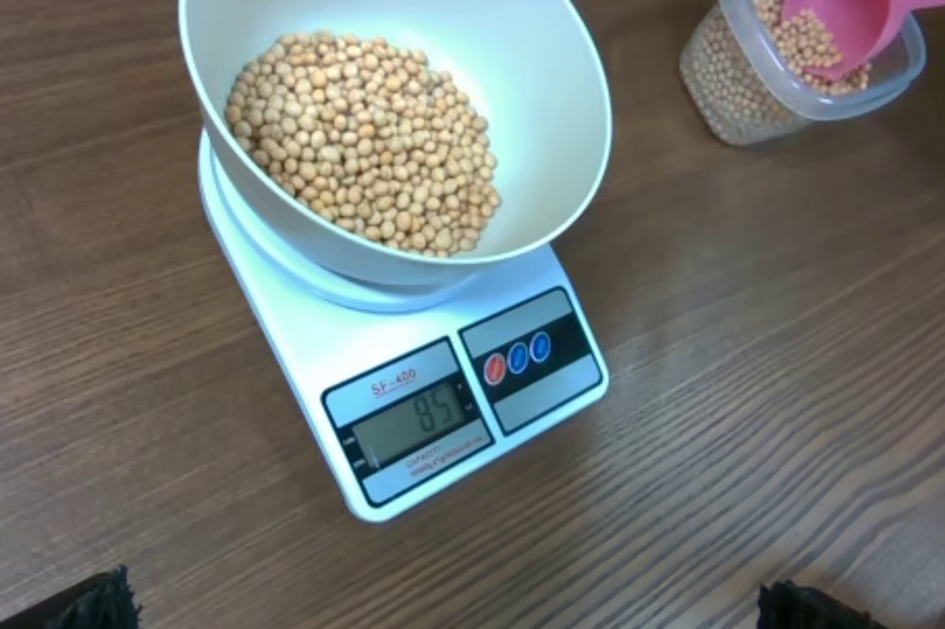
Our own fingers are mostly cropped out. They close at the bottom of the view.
the white scale near 437,372 horizontal side vs hand = left
TCP to the white bowl near 516,50 along tool axis = 27.1 centimeters
the white scale near 437,372 ahead of fingertips along the gripper's axis = 20.6 centimeters
wrist-cam end effector alignment to the white bowl near 516,50 = 2.4 centimeters to the right, 7.0 centimeters up
